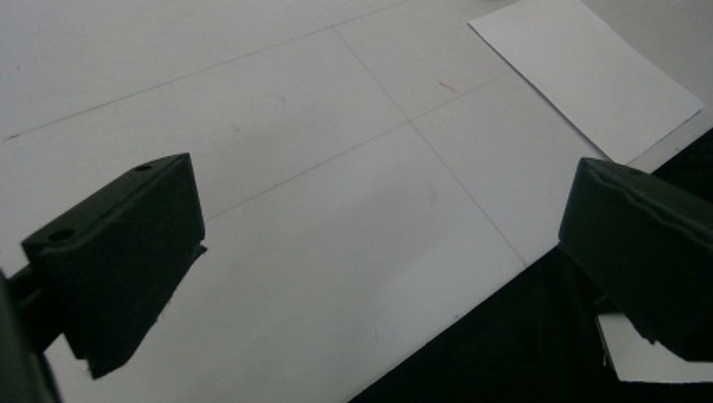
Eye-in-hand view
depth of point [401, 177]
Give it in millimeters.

207 mm

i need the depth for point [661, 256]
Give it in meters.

0.064 m

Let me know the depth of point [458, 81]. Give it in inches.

9.6 in

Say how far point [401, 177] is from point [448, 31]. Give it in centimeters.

13.2 cm

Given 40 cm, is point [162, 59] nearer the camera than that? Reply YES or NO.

YES

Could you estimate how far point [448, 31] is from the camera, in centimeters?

26.5 cm

